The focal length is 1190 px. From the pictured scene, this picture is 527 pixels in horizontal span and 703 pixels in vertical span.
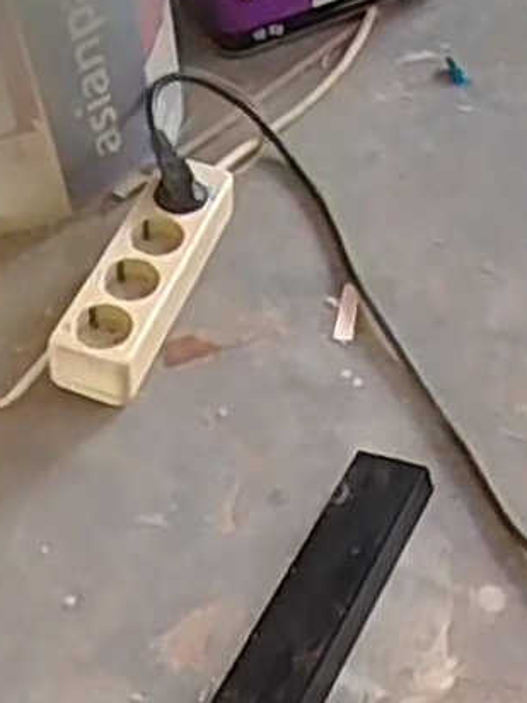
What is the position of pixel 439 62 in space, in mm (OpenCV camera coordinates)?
(151, -246, 995)

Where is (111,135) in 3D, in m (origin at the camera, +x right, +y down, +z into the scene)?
(-0.115, -0.162, 0.880)

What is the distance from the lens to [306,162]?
912 mm

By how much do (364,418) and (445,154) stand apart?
0.264 metres

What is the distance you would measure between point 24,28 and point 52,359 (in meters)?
0.227

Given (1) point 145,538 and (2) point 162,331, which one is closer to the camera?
(1) point 145,538

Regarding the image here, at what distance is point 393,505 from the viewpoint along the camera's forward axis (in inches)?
26.70

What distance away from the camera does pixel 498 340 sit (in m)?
0.767

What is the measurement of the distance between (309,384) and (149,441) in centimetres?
10.7

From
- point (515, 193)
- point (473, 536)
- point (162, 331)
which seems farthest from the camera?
point (515, 193)

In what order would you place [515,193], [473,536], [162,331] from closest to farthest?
[473,536] < [162,331] < [515,193]

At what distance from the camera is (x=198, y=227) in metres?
0.820

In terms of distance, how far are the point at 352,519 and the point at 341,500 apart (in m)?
0.013

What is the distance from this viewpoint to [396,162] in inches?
35.67

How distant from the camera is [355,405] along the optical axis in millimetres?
749

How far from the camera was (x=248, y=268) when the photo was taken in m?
0.849

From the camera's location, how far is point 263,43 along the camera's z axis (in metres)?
1.024

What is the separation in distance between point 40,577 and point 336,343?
0.239 m

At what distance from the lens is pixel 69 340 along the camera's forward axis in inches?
29.43

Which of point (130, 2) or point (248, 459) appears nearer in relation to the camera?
point (248, 459)

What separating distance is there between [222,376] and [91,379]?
8.5cm

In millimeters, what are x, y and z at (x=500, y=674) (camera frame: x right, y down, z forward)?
(117, 158, 616)
